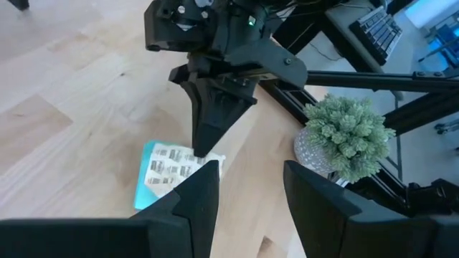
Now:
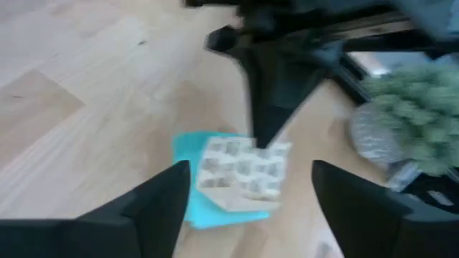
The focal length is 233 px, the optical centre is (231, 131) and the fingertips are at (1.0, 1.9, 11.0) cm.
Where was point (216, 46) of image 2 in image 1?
[174, 79]
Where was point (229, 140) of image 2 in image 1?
[173, 149]
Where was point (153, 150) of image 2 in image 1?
[127, 158]
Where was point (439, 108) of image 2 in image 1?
[349, 131]
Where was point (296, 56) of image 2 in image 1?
[221, 90]
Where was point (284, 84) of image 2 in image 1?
[214, 109]
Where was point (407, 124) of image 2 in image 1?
[331, 142]
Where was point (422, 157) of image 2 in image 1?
[341, 168]
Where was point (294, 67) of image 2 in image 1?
[224, 97]
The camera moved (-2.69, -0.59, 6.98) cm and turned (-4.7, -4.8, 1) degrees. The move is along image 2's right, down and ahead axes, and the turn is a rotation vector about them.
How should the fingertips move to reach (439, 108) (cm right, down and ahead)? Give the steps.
In image 1: (349, 131)
Lens distortion: small
Corrected for the turn = (349, 131) rotated by (4.7, 4.8, -1) degrees = (375, 109)
Disparity in x = 375 - 439 = -64 px
Pixels from centre = 375 - 231 = 144 px
Depth = (focal length × move right - pixels from centre × move ahead) / disparity = (233 × (-2.69) - 144 × 6.98) / (-64) = (-626.77 - 1005.12) / (-64) = -1631.89 / (-64) = 25.5 cm
Right of the camera ≈ 23.1 cm
Down from the camera ≈ -2.5 cm
Offset = (right, down, depth) - fingertips = (23.1, -2.5, 25.5) - (1.0, 1.9, 11.0) = (22.1, -4.4, 14.5) cm
If I closed now, would that point be between the fingertips? no
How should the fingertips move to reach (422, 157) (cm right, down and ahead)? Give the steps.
In image 1: (341, 168)
Lens distortion: small
Corrected for the turn = (341, 168) rotated by (4.7, 4.8, -1) degrees = (365, 148)
Disparity in x = 365 - 422 = -57 px
Pixels from centre = 365 - 231 = 134 px
Depth = (focal length × move right - pixels from centre × move ahead) / disparity = (233 × (-2.69) - 134 × 6.98) / (-57) = (-626.77 - 935.32) / (-57) = -1562.09 / (-57) = 27.4 cm
Right of the camera ≈ 22.8 cm
Down from the camera ≈ 3.1 cm
Offset = (right, down, depth) - fingertips = (22.8, 3.1, 27.4) - (1.0, 1.9, 11.0) = (21.8, 1.2, 16.4) cm
If I closed now, would that point be between the fingertips? no
